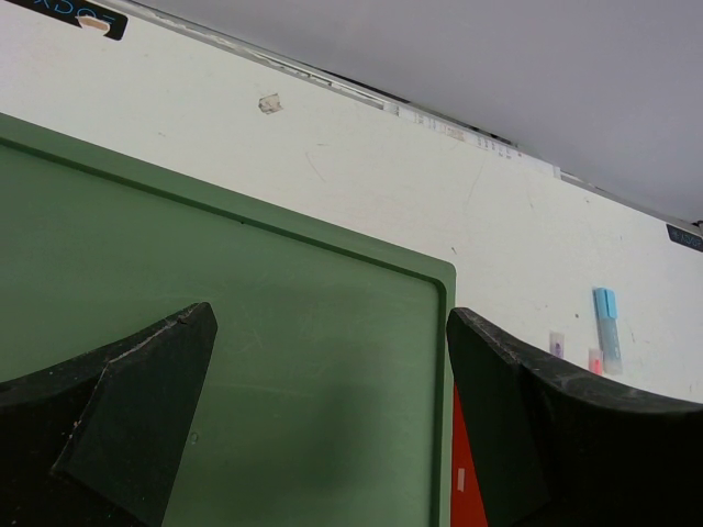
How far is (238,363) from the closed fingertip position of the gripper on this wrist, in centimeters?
3.6

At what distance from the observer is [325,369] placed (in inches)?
6.50

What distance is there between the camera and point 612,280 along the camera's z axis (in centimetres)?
62.6

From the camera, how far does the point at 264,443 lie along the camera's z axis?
5.80 inches

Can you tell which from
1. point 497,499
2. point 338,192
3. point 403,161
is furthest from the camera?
point 403,161

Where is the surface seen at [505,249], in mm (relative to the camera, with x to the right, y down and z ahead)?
(208, -23, 549)

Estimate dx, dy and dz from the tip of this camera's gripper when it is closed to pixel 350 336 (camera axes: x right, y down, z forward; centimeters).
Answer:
(0.8, 1.1, 2.5)

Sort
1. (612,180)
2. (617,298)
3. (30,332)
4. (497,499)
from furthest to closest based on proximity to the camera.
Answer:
1. (612,180)
2. (617,298)
3. (30,332)
4. (497,499)

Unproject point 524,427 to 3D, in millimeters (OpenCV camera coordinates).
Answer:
(36, 32, 86)

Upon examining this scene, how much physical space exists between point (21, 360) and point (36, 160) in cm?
6.6

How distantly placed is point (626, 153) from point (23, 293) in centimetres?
77.2

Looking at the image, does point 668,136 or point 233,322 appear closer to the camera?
point 233,322

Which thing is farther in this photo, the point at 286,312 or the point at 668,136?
the point at 668,136

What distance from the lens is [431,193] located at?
52.6cm

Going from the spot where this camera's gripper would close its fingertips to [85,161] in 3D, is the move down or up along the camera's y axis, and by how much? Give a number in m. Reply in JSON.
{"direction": "up", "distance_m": 0.053}

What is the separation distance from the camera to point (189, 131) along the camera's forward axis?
416 mm

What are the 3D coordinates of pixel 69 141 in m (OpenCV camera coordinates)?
(-0.094, -0.044, 0.148)

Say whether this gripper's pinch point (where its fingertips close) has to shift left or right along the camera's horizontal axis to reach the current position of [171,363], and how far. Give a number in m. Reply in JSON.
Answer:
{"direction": "left", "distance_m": 0.042}

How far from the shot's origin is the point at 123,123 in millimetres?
391

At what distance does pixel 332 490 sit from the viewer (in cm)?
15.2

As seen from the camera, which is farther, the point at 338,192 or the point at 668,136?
the point at 668,136

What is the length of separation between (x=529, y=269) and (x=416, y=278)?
416mm

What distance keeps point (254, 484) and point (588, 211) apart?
67.4cm

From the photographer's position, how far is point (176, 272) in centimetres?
15.2

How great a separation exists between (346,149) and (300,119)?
0.201ft

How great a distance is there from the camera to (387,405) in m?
0.171

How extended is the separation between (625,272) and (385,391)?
0.628m
